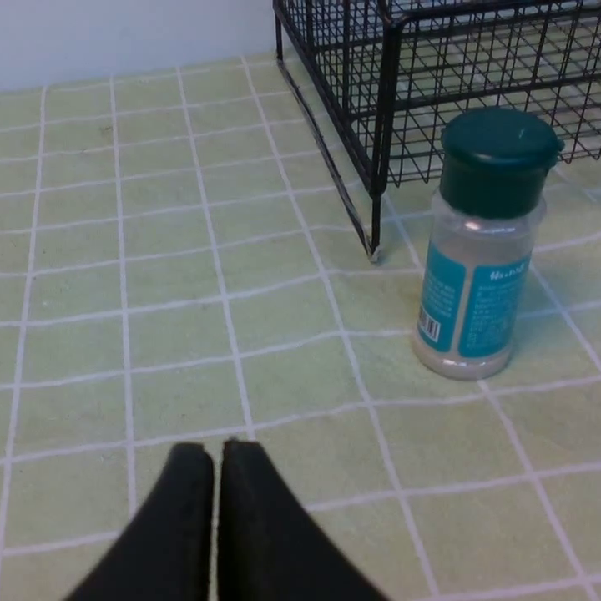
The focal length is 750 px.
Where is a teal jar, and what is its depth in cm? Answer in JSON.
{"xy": [502, 144], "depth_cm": 24.8}
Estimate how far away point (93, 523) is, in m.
0.273
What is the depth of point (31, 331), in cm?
35.2
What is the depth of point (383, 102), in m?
0.311
